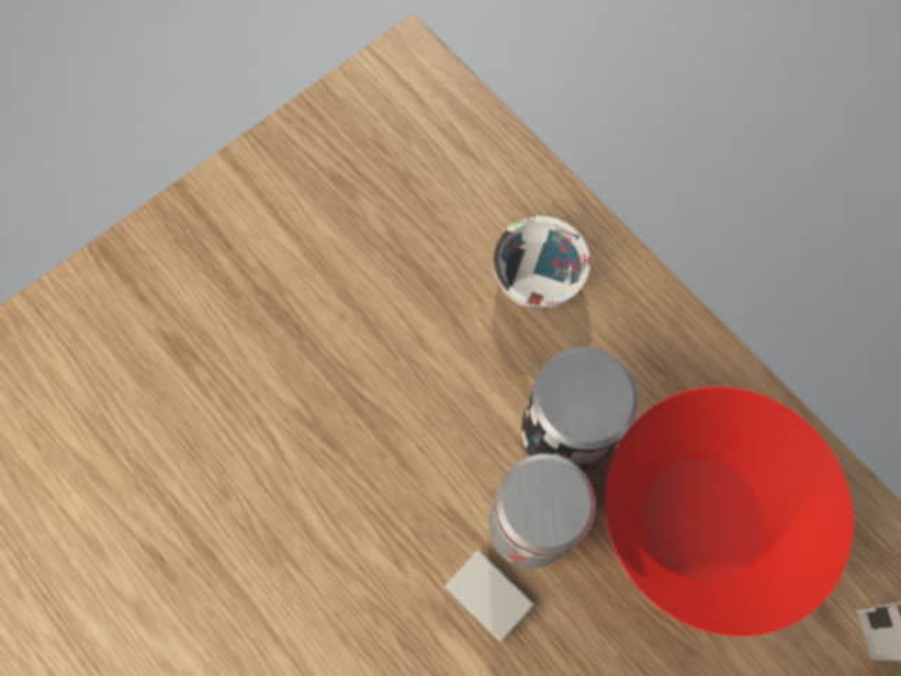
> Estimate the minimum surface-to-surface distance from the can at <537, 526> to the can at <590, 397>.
0.5 inches
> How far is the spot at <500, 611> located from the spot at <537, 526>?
4.8 inches
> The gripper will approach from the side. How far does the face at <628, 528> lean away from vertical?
31°
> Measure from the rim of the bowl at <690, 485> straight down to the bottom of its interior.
2.7 inches
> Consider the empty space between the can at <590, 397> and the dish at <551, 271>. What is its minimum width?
2.3 inches
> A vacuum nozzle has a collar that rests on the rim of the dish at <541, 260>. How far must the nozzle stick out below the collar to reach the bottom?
1.0 inches
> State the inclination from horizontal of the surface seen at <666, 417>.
60°
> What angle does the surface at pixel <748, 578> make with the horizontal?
59°
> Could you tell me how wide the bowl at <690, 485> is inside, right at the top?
6.9 inches
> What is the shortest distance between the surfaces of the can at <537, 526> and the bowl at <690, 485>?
0.5 inches
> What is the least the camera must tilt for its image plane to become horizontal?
18°
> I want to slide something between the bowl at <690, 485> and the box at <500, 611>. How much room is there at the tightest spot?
3.3 inches
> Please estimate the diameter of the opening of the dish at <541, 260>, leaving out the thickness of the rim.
2.7 inches
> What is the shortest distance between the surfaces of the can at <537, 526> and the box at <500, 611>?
0.4 inches
